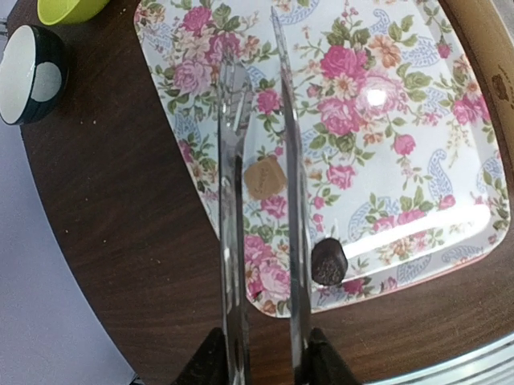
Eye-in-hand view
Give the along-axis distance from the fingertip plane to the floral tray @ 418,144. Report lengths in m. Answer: About 0.101 meters along the axis.
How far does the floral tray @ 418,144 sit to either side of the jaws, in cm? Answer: Maybe 10.2 centimeters right.
